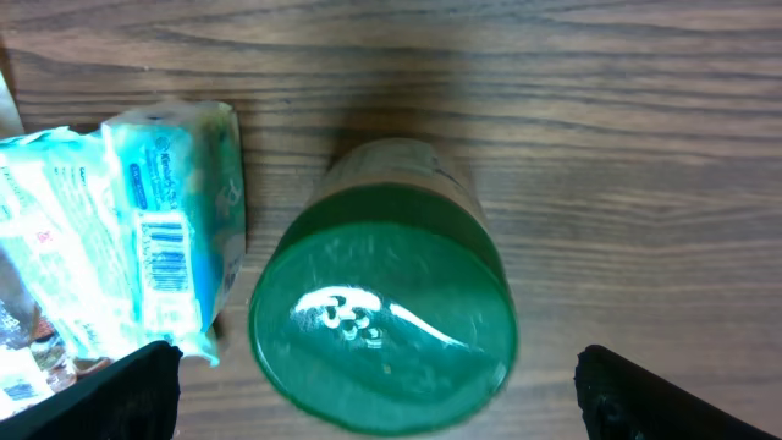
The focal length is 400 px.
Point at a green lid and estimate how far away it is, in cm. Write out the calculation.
Location: (384, 323)
Edge pixels: (250, 327), (507, 294)
Apparent size = sqrt((507 - 250)**2 + (327 - 294)**2) = 259 px
Actual size ~ 6.1 cm
Depth = focal length * actual size / apparent size = 400 * 6.1 / 259 = 9.4 cm
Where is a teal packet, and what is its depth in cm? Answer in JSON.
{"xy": [150, 227], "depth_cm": 12.4}
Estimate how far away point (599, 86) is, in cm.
14.6
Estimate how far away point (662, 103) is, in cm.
14.7
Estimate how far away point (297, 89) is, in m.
0.154
